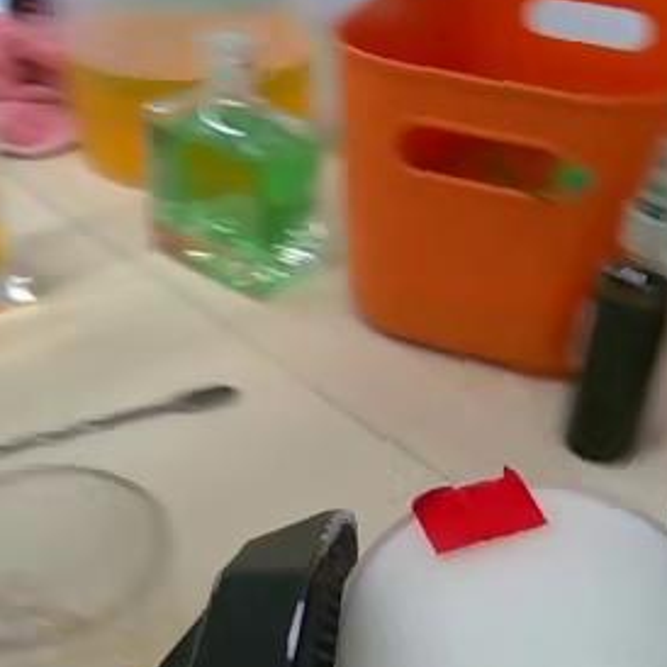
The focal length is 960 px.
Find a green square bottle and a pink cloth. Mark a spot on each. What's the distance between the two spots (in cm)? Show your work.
Green square bottle: at (234, 164), depth ≈ 48.6 cm
Pink cloth: at (13, 57), depth ≈ 66.4 cm
Offset across the image ≈ 23.2 cm
Depth offset = 66.4 - 48.6 = 17.8 cm
Distance = √(offset across the image² + depth offset²) = √(23.2² + 17.8²) = 29.2 cm
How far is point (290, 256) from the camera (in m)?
0.53
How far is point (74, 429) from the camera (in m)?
0.42
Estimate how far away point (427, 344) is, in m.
0.49
